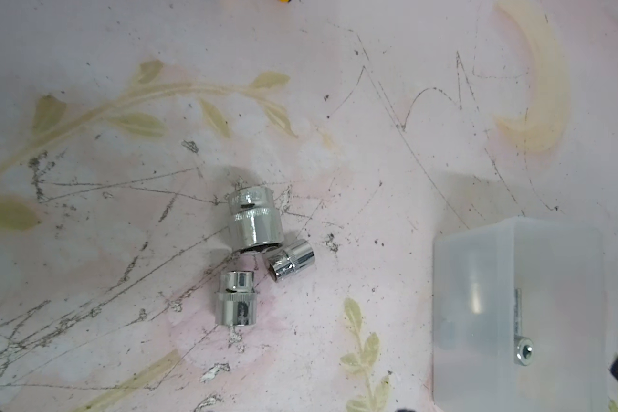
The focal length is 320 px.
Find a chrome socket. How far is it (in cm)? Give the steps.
Location: (255, 223)
Endpoints: (249, 187), (259, 251)
Size in pixels = √((259 − 249)² + (251 − 187)²) = 65 px
Actual size ≈ 3.5 cm
Distance from the camera = focal length × actual size / size in pixels = 320 × 3.5 / 65 = 17.2 cm
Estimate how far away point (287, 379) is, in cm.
21.5
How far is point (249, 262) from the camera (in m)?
0.21
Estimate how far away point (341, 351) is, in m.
0.23
